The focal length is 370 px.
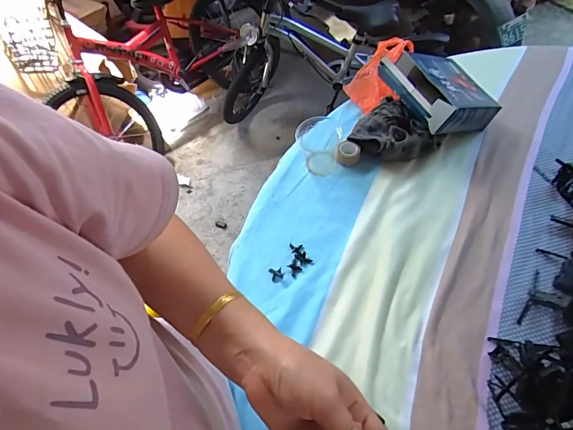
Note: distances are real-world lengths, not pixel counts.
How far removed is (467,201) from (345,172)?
0.194 meters

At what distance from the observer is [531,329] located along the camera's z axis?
1.558ft

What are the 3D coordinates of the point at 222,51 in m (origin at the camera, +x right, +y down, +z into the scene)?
(-0.325, -0.830, 1.904)

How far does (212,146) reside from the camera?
1.891m

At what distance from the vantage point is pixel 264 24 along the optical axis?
1.509 meters

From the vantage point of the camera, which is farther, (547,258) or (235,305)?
(547,258)

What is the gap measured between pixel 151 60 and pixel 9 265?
5.878 feet

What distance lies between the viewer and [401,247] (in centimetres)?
54.5

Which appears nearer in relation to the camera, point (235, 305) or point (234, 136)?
point (235, 305)

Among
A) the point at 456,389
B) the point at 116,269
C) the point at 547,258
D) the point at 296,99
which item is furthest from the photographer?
the point at 296,99

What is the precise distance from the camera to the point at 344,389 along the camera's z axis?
270 mm

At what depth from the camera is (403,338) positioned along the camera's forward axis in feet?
1.572

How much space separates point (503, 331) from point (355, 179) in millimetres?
301

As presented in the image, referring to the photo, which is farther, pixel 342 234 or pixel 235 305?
pixel 342 234

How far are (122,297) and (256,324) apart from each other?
104mm

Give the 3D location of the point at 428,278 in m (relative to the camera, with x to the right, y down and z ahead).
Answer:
(0.198, 0.088, 0.521)

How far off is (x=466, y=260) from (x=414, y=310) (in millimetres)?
110

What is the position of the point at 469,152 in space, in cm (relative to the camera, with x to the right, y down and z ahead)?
(31.1, -10.6, 63.4)

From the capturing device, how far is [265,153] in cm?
182.1

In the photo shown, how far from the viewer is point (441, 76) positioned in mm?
618

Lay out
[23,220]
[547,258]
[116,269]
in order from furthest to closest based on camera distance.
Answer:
[547,258], [116,269], [23,220]

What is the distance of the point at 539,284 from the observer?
1.662ft

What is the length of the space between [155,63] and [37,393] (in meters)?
1.834
